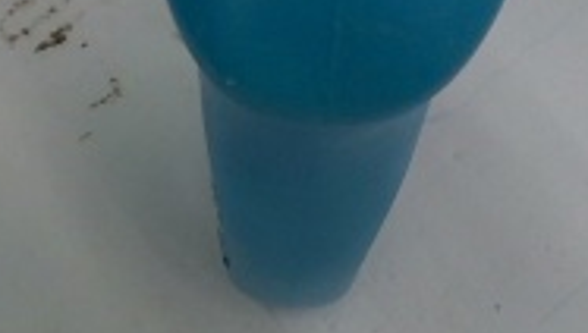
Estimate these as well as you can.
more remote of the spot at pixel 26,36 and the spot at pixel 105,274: The spot at pixel 26,36.
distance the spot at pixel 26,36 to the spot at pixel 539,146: 19.0 centimeters.
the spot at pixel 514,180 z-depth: 24.0 centimeters.
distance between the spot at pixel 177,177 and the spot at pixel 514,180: 11.4 centimeters.
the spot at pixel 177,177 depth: 23.7 centimeters.
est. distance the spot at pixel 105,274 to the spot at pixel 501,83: 15.3 centimeters.
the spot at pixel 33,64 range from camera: 25.2 centimeters.
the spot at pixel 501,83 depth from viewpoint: 25.4 centimeters.
